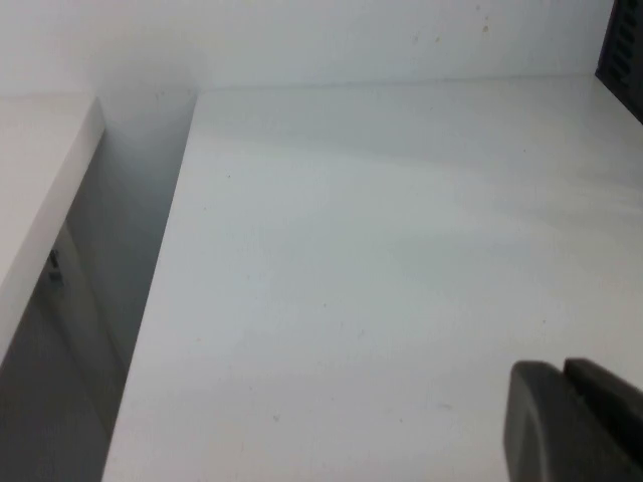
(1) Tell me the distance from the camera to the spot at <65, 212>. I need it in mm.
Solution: Looks like 464 millimeters.
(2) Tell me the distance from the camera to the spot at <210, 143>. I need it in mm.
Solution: Looks like 499 millimeters.
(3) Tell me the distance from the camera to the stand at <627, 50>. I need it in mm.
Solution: Looks like 539 millimeters.
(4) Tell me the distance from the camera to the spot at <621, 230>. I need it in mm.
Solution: Looks like 404 millimeters.
